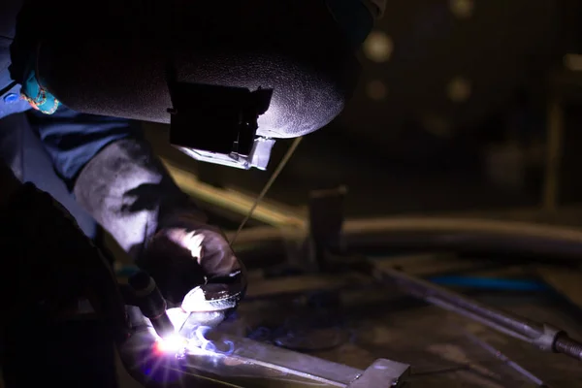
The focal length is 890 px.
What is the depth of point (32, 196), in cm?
117.2
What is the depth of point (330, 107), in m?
1.198
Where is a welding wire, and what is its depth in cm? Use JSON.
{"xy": [268, 186], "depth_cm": 140.5}
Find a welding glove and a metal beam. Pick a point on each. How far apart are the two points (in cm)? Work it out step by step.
Welding glove: at (155, 220), depth ≈ 142.6 cm
Metal beam: at (235, 200), depth ≈ 199.7 cm
Difference across the image ≈ 9.6 cm
Depth difference = 199.7 − 142.6 = 57.1 cm
Total distance = √(difference across the image² + depth difference²) = √(9.6² + 57.1²) = 57.9 cm
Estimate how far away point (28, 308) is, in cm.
117.6
